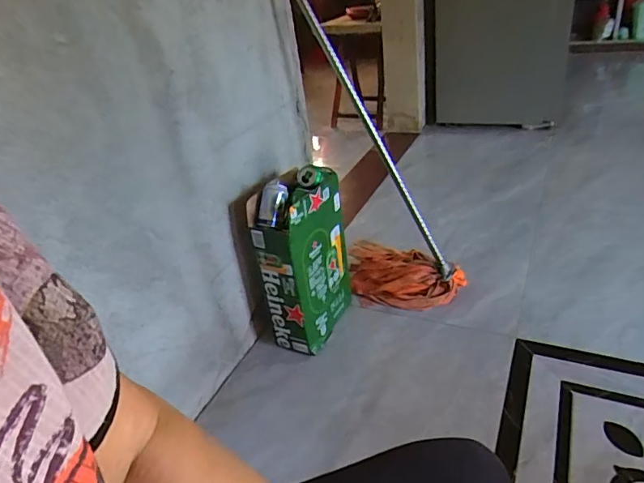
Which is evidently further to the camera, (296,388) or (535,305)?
(535,305)

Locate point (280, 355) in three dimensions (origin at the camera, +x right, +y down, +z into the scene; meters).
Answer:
(-0.118, 0.327, 1.385)

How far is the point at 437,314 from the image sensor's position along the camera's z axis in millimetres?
1456

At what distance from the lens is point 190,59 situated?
1038mm

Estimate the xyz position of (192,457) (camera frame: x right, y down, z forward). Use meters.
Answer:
(-0.090, 0.149, 0.335)

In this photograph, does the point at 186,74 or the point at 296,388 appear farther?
the point at 296,388

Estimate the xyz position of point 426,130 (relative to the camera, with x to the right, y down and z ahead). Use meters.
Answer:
(0.614, -0.649, 2.814)

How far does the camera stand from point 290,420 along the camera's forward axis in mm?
1252

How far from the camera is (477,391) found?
1.217m

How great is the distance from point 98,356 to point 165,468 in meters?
0.119

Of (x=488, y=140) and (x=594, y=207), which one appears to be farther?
(x=488, y=140)

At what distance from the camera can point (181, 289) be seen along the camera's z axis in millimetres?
1122

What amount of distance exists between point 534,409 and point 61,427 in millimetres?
1165

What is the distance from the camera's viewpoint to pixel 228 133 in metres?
1.201

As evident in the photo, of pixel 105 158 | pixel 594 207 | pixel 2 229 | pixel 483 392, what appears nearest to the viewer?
pixel 2 229

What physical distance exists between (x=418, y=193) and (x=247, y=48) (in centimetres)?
109.2

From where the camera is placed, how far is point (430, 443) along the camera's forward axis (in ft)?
1.687

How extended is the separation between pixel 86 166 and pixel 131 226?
146mm

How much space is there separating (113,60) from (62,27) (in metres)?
0.101

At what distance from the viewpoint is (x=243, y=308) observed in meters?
1.369

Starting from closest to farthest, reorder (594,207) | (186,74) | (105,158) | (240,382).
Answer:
(105,158), (186,74), (240,382), (594,207)

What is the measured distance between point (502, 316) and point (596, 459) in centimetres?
46.6

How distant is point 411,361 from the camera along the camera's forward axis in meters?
1.324
